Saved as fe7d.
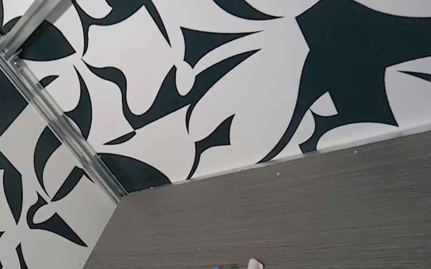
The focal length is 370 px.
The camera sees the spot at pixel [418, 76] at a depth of 22.4in.
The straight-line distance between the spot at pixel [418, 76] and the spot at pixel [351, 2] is 4.6in.
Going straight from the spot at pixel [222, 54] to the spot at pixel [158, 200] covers 11.1in.
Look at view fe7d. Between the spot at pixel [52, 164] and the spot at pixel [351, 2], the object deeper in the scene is the spot at pixel [52, 164].
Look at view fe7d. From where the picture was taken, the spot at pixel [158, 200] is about 28.9in away.
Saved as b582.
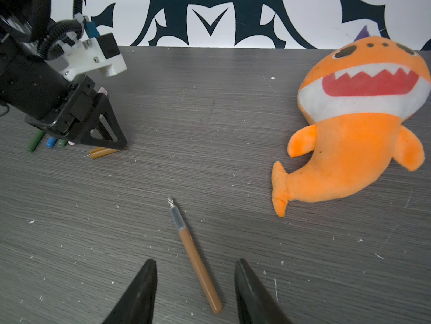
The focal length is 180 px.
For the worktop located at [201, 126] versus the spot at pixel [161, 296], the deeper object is the worktop located at [201, 126].
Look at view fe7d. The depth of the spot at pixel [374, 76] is 22.9in.
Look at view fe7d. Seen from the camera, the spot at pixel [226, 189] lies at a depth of 25.9in.
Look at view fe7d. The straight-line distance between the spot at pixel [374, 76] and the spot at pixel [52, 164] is 22.4in.
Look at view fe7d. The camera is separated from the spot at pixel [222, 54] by 24.1in.
